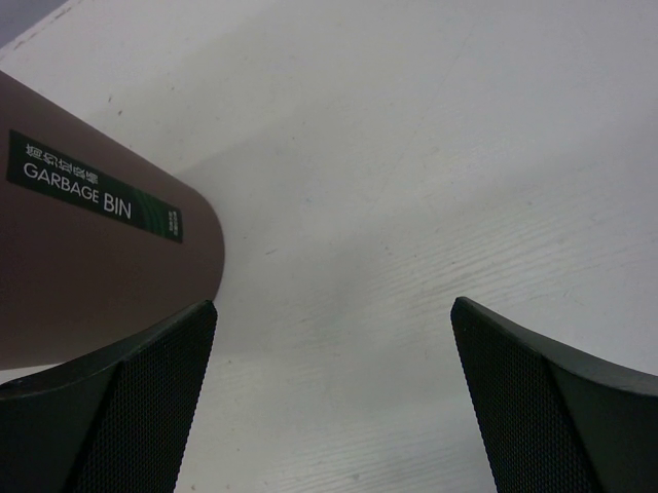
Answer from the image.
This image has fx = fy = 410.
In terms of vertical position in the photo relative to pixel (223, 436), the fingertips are further up.
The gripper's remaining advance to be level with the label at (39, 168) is 2.8 inches.
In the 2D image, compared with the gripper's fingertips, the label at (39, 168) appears higher.
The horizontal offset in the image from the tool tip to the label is 5.6 inches to the left.
